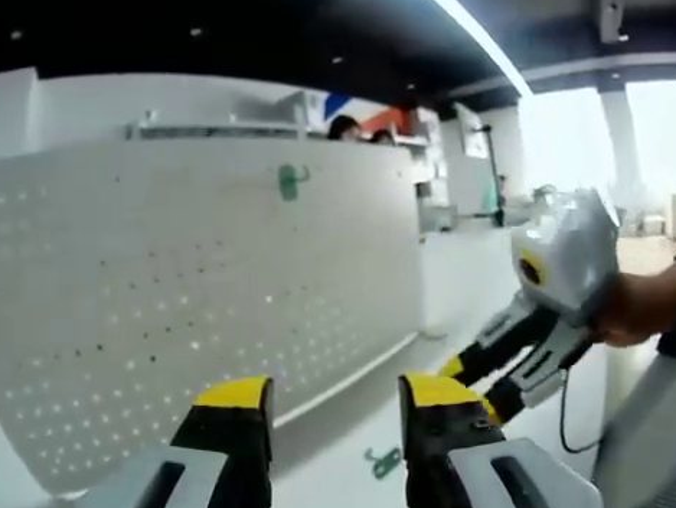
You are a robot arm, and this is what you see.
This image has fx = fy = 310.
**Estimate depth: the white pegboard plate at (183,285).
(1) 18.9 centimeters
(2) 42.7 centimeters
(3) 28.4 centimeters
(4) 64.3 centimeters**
3

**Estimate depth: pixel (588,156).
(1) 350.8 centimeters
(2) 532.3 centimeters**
1

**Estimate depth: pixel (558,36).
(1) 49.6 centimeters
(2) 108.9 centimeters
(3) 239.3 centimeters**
3

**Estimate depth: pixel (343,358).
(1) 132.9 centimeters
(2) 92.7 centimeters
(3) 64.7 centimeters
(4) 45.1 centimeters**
4

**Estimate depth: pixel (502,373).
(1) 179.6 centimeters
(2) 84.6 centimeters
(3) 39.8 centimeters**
3

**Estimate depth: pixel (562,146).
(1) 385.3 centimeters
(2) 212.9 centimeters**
1

